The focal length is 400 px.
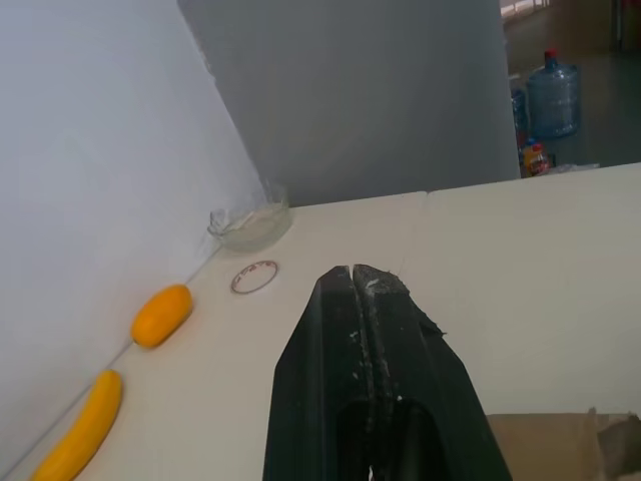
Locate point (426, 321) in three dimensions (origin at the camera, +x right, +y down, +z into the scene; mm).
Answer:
(18, 15, 73)

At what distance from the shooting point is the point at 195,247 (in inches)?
30.50

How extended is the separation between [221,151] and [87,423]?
0.56 metres

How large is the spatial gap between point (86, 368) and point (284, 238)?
0.38 meters

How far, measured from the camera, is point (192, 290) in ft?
2.36

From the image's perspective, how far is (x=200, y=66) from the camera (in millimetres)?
816

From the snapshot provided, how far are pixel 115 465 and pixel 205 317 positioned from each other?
0.762ft

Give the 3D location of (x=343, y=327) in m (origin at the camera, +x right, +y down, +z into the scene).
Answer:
(0.003, 0.015, 0.069)

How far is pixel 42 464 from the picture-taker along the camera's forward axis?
43.9cm

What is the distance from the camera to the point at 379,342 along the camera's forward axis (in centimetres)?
6.5

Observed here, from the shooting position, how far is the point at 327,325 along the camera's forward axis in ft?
0.23

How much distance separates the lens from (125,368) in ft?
1.94

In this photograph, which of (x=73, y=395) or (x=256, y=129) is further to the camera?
(x=256, y=129)

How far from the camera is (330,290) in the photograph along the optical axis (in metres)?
0.08

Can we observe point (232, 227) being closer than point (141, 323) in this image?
No

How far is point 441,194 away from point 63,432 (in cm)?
65.7

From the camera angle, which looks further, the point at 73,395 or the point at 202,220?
the point at 202,220

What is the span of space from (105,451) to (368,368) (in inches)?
20.89

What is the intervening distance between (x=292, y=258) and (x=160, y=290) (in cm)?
22.9

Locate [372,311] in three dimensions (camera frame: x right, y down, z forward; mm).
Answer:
(9, 13, 72)

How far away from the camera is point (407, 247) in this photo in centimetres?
58.1
